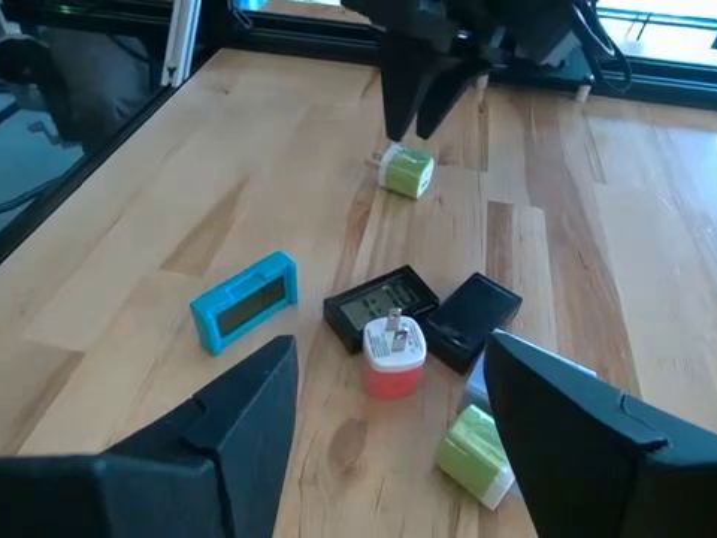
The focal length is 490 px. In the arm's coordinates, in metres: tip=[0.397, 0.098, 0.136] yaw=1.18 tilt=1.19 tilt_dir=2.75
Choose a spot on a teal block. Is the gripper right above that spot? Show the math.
Teal block: pixel (244, 301)
Where the gripper would land: below the picture
Offset right in the picture: about -0.072 m
Offset up in the picture: about 0.119 m
Picture right, in the arm's axes = (cos(yaw), sin(yaw)) = (cos(1.18), sin(1.18)) = (0.381, 0.925)
Picture up, in the arm's axes = (-sin(yaw), cos(yaw)) = (-0.925, 0.381)
Move = offset right * picture right + offset up * picture up = -0.072 * (0.381, 0.925) + 0.119 * (-0.925, 0.381) = (-0.138, -0.021) m
Goal = tip + move = (0.397, 0.098) + (-0.138, -0.021) = (0.259, 0.077) m
Length of the move = sqrt((-0.138)^2 + (-0.021)^2) = 0.140 m
Lined up (within 0.02 m)? 0.140 >= 0.02, so no
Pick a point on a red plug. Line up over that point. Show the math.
Red plug: pixel (390, 359)
Where the gripper would land: below the picture
Offset right in the picture: about 0.008 m
Offset up in the picture: about 0.078 m
Picture right, in the arm's axes = (cos(yaw), sin(yaw)) = (cos(1.18), sin(1.18)) = (0.381, 0.925)
Picture up, in the arm's axes = (-sin(yaw), cos(yaw)) = (-0.925, 0.381)
Move = offset right * picture right + offset up * picture up = 0.008 * (0.381, 0.925) + 0.078 * (-0.925, 0.381) = (-0.069, 0.037) m
Goal = tip + move = (0.397, 0.098) + (-0.069, 0.037) = (0.328, 0.135) m
Length of the move = sqrt((-0.069)^2 + 0.037^2) = 0.078 m
Lined up already (within 0.02 m)? 0.078 >= 0.02, so no
